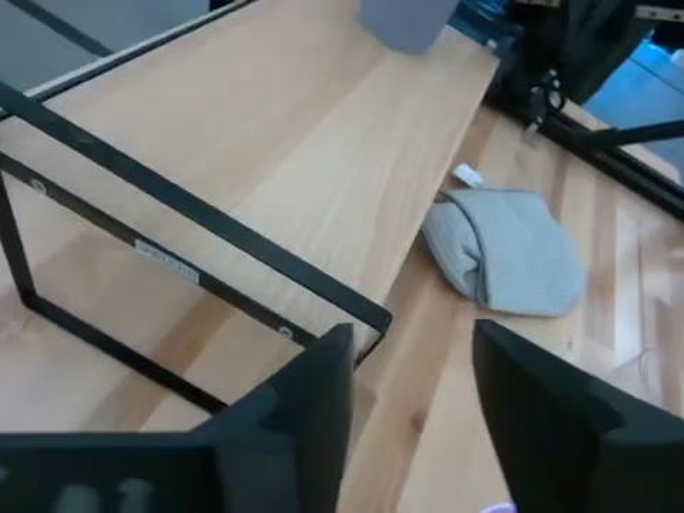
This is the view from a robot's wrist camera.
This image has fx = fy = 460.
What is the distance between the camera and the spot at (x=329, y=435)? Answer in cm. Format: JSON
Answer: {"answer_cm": 7.6}
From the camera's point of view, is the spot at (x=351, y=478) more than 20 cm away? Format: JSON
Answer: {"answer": true}
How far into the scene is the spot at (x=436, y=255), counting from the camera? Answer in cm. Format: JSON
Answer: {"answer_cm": 45.7}
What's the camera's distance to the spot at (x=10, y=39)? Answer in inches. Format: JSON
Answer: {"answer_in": 63.8}
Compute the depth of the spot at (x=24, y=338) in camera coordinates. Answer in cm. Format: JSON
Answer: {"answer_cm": 30.4}
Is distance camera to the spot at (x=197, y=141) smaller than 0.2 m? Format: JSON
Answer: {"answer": false}
